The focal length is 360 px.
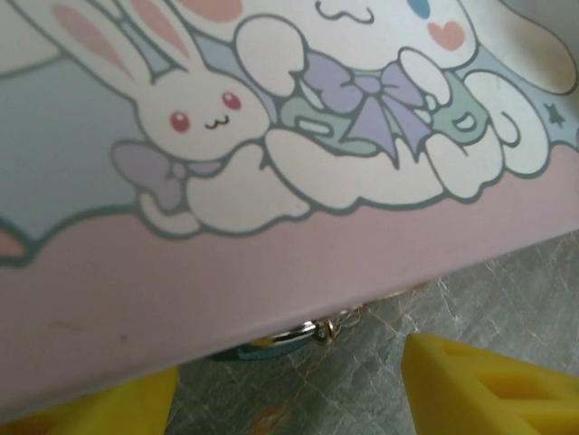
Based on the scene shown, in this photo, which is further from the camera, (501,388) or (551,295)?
(551,295)

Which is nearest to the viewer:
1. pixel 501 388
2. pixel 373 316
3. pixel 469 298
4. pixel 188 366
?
pixel 501 388

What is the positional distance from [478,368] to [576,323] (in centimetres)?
15.0

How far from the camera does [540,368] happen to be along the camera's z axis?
72mm

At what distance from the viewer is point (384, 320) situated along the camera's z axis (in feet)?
0.423

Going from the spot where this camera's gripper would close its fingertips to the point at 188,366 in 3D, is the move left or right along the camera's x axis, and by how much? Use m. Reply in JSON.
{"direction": "left", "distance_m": 0.028}

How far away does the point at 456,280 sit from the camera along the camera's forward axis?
15.0cm

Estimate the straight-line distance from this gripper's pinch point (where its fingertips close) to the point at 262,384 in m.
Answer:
0.020

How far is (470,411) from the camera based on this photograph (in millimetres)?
62

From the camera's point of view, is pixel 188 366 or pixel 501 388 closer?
pixel 501 388

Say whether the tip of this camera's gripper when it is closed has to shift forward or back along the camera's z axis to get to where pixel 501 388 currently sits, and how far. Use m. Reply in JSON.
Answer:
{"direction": "back", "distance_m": 0.021}

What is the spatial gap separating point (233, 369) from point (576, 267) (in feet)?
0.634

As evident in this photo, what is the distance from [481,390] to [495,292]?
11.1cm

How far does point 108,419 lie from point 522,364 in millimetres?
80

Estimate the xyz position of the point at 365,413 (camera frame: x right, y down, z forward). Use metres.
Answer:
(0.026, 0.064, 0.115)

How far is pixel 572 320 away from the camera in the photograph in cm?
17.4

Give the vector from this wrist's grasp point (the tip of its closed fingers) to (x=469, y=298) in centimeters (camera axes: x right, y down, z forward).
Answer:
(7.7, -0.1, 5.6)

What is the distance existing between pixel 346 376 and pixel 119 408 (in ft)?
0.243

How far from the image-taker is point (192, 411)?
0.312ft

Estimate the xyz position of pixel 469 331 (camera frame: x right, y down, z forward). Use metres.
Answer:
(0.075, 0.046, 0.144)

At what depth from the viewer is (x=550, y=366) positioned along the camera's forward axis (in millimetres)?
158

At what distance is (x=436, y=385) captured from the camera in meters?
0.075

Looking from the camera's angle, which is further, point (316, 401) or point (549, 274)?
point (549, 274)

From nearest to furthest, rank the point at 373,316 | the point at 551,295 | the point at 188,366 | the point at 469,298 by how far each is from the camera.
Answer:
the point at 188,366
the point at 373,316
the point at 469,298
the point at 551,295

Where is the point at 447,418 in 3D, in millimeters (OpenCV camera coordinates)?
(32, 40, 70)

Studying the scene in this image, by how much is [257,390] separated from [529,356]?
0.127 metres

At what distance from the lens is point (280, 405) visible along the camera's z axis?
0.105 metres
